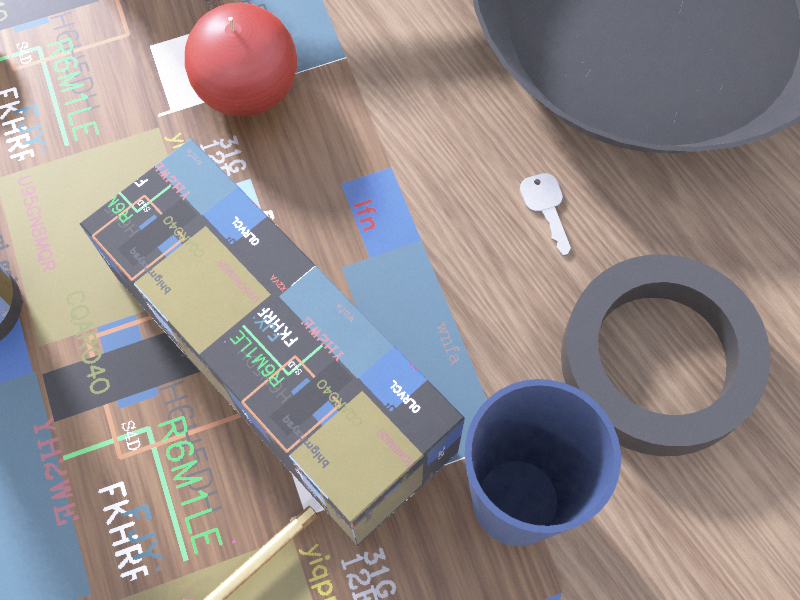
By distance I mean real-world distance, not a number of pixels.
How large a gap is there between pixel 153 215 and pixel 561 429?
0.765 feet

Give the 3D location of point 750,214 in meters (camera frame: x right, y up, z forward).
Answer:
(0.208, 0.051, 0.619)

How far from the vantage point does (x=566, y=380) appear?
0.58 metres

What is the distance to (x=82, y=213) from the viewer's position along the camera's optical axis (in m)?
0.62

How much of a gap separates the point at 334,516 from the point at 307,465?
52mm

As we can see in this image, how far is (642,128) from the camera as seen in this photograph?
0.64 meters

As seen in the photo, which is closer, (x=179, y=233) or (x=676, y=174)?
(x=179, y=233)

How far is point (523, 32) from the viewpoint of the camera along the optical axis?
2.171ft

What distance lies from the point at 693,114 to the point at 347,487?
326 mm

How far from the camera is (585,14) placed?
0.67 metres

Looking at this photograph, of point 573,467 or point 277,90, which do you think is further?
point 277,90

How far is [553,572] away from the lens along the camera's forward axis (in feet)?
1.79

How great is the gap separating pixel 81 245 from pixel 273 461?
0.576 ft

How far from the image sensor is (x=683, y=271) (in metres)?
0.58

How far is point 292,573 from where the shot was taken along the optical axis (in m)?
0.55

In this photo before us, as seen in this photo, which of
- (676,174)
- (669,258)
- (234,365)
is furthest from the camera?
(676,174)

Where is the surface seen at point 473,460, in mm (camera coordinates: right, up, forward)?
(33, -73, 473)
